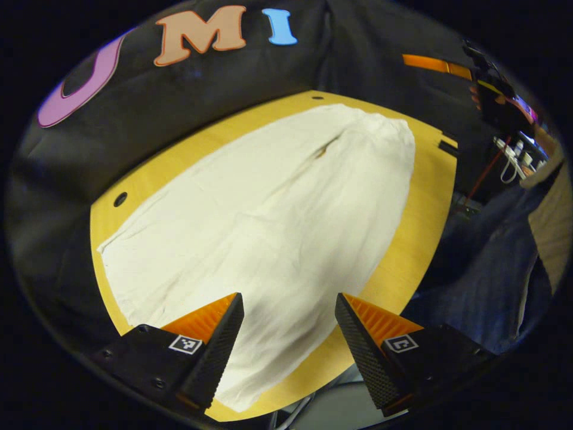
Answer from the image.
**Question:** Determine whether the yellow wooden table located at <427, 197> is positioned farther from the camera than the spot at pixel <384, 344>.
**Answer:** Yes

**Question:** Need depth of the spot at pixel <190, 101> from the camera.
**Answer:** 0.408 m

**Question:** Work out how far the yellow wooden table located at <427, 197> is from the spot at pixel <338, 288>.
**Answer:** 0.251 m

